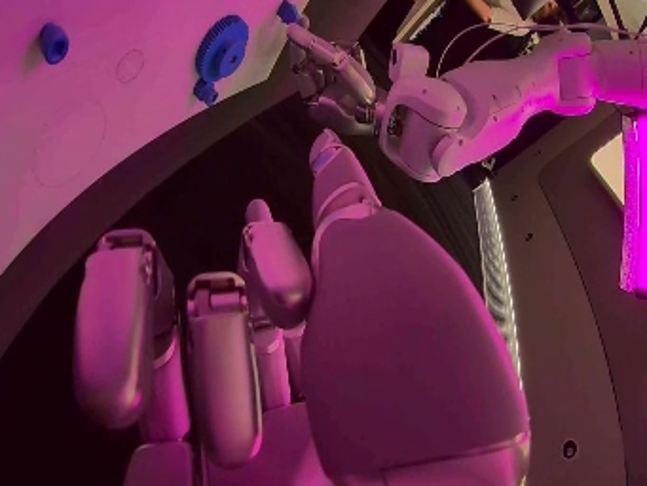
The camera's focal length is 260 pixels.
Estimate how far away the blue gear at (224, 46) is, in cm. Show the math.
Actual size ≈ 5.9 cm
Edges: (203, 79), (242, 20)
Apparent size = √((242 - 203)² + (79 - 20)²) = 71 px
Distance from the camera = focal length × actual size / apparent size = 260 × 5.9 / 71 = 21.6 cm
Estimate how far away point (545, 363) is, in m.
1.138
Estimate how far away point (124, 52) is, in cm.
12.0
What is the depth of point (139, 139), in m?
0.200
